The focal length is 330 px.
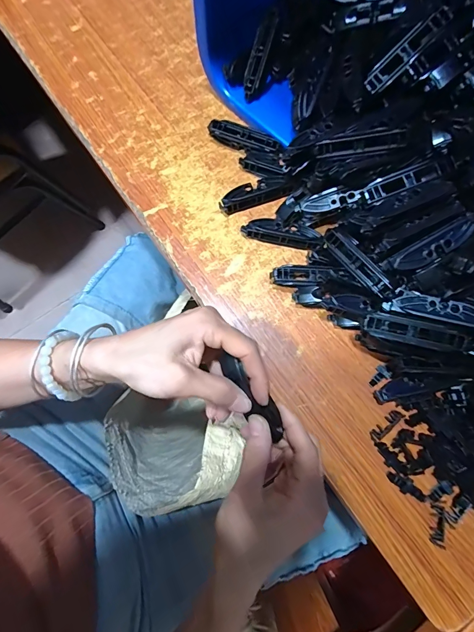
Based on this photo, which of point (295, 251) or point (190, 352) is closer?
point (190, 352)

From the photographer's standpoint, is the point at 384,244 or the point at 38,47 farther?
the point at 38,47

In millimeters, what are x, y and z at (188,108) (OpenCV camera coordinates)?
(-54, -234, 375)

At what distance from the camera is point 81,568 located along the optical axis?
0.968 ft

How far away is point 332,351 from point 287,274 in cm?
8.5

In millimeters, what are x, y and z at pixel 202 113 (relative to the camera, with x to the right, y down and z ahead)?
(-39, -227, 372)

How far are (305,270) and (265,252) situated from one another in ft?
0.154

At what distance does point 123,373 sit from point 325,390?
0.182 metres

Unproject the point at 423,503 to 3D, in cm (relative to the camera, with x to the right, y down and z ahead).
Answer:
(16.0, 16.1, 28.4)

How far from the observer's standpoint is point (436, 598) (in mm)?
270

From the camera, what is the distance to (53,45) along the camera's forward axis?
0.387 meters

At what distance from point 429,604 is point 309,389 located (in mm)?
190

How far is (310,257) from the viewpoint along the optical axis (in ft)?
1.067

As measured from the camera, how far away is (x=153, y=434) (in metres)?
0.515

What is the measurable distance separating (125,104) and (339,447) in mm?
424

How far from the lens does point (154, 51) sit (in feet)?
1.270

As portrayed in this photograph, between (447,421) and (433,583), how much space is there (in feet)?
0.427

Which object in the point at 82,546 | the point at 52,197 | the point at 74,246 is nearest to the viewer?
the point at 82,546

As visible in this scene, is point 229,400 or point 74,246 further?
point 74,246

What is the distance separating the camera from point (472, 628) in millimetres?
266

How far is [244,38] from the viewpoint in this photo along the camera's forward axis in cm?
32.6

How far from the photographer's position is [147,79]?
15.06 inches

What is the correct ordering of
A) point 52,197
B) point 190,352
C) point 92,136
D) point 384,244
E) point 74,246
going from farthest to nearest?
1. point 74,246
2. point 52,197
3. point 92,136
4. point 384,244
5. point 190,352
